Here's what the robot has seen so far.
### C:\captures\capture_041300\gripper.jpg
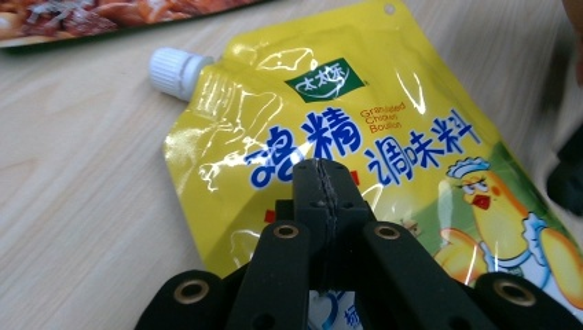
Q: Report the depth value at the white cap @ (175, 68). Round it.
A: 5 inches
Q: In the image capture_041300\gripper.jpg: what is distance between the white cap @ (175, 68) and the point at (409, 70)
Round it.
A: 4 inches
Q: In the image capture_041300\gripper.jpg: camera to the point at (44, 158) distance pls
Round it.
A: 5 inches
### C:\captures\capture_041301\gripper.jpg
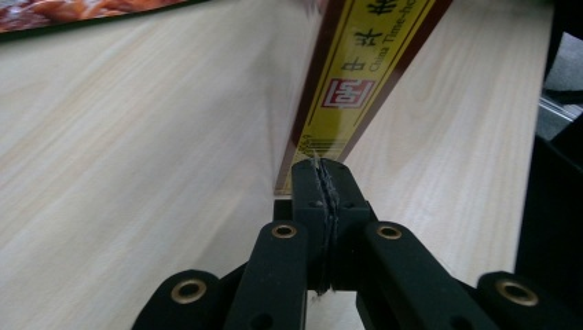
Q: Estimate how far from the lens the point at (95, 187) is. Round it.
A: 5 inches
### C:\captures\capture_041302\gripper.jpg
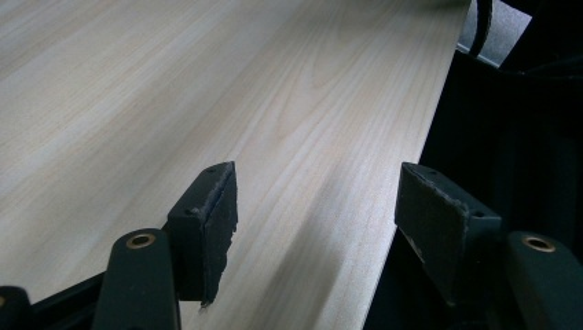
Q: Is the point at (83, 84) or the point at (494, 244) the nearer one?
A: The point at (494, 244)
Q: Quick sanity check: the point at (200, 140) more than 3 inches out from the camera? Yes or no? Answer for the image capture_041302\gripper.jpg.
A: Yes
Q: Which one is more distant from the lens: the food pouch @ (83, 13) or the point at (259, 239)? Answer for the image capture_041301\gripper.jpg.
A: The food pouch @ (83, 13)
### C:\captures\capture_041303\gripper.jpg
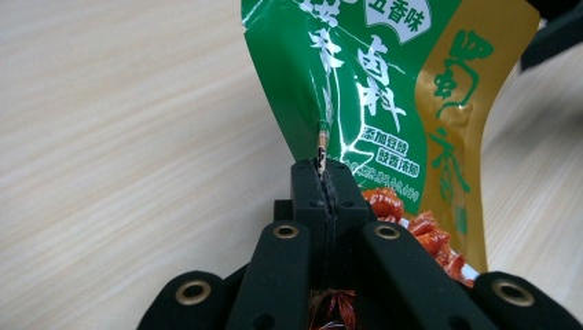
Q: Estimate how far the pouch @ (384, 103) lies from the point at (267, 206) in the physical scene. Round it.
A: 3 inches
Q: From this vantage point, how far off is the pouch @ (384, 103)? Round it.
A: 5 inches
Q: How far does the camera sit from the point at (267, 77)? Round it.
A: 5 inches
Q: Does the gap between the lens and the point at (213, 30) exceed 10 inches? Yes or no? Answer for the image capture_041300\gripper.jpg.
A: No
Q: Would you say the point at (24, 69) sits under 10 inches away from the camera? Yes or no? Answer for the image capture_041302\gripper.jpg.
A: Yes
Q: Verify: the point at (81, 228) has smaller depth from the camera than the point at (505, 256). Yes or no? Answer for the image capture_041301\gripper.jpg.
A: Yes
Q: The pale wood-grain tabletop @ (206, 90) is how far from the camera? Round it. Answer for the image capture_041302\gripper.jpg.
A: 6 inches
